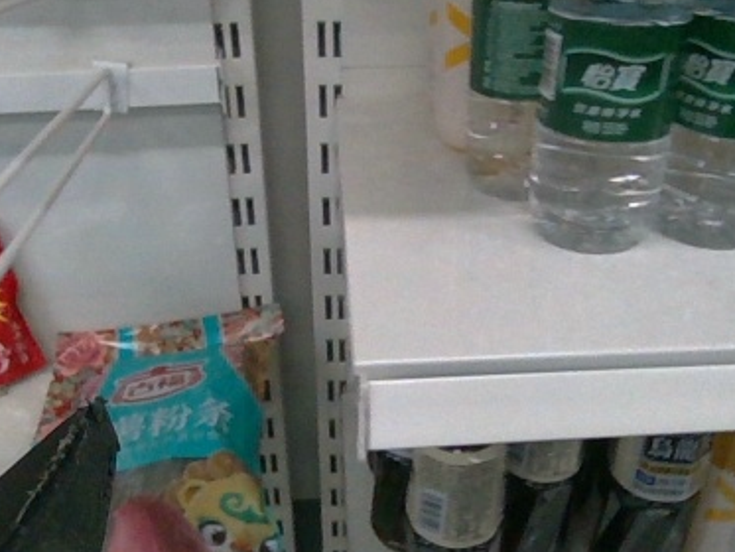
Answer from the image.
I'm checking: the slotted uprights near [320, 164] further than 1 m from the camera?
Nope

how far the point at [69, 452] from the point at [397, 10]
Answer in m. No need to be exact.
0.55 m

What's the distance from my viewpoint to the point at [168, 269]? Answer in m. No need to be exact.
0.69 m

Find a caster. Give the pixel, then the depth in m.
Not visible

